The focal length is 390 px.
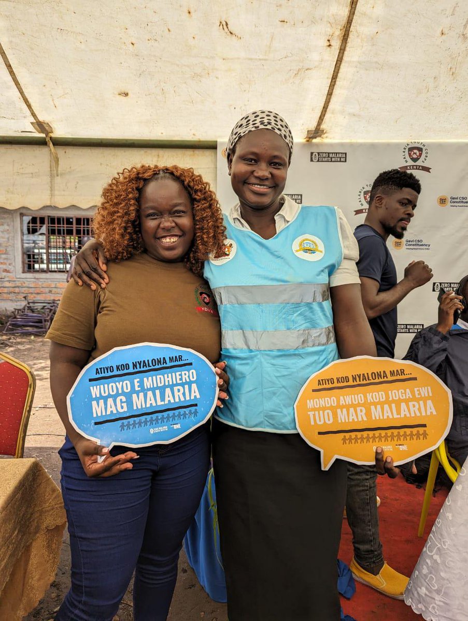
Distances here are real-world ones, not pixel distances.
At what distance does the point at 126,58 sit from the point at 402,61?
1524 millimetres

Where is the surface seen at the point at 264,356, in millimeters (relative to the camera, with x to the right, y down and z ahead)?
(94, 143, 1230)

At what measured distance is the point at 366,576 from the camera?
201 centimetres

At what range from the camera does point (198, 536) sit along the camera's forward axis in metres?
1.96

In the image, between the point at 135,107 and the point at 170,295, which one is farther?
the point at 135,107

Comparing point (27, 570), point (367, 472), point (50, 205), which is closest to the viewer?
point (27, 570)

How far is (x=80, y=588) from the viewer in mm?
1216

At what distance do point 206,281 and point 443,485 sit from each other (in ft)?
8.90

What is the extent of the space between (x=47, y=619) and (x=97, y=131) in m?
2.84

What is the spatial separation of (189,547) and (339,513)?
3.57 ft

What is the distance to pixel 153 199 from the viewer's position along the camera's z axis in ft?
4.24

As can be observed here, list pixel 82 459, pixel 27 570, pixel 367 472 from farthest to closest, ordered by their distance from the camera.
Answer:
pixel 367 472 → pixel 27 570 → pixel 82 459

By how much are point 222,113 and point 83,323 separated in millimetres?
1970

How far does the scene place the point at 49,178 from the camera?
278cm

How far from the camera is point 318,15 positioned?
6.33ft

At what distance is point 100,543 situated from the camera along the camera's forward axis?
47.4 inches

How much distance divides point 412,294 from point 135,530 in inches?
109

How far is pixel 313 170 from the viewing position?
3090mm

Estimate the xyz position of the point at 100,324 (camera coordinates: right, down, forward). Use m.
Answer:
(-0.42, 0.04, 1.24)

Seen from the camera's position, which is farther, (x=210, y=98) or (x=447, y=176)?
(x=447, y=176)

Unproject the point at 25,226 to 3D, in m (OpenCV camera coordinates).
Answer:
(-4.86, -1.96, 9.16)

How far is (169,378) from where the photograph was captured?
122 centimetres

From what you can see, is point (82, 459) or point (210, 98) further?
point (210, 98)
